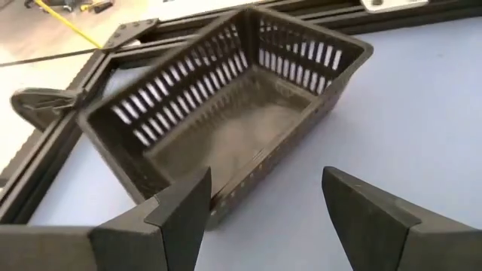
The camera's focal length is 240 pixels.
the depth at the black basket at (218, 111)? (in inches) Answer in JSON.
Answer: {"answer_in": 7.9}
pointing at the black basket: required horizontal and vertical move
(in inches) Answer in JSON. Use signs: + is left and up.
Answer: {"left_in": 1.2, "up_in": 0.3}
